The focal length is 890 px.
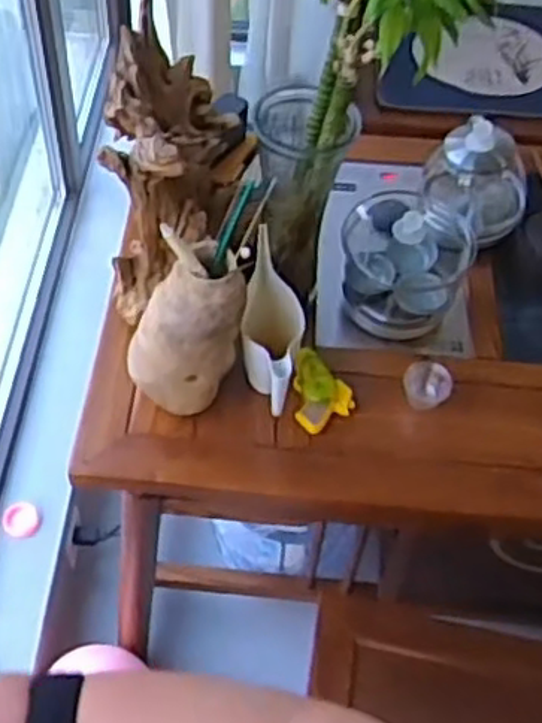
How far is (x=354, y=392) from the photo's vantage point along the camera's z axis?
1079 mm

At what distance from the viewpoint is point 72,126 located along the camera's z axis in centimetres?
185.9

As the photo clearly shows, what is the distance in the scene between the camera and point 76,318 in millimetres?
1846

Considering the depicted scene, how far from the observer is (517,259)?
3.931 ft

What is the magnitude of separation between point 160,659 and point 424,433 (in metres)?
0.772

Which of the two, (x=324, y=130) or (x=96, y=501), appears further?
(x=96, y=501)

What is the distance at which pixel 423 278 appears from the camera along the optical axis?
1123 mm

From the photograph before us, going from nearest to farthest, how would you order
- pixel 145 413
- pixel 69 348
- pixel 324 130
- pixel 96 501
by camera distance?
pixel 324 130 → pixel 145 413 → pixel 96 501 → pixel 69 348

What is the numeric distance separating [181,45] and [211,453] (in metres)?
0.877

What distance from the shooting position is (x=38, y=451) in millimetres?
1621

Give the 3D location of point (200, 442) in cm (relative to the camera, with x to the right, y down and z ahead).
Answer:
(-8.5, 9.5, 104.1)

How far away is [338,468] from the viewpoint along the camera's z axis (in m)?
1.000

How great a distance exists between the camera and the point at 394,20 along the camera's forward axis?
780mm

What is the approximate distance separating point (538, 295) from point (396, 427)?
0.268m

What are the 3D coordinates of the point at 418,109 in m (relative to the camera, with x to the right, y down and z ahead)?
(0.296, -0.516, 1.857)

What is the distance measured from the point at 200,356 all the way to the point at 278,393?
98mm

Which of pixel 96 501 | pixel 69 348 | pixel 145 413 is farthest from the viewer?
pixel 69 348

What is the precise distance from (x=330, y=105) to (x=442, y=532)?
76.2cm

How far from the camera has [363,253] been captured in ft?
3.786

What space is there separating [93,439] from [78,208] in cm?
106.8

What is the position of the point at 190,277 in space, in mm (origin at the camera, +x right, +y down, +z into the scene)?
(-86, -88, 923)
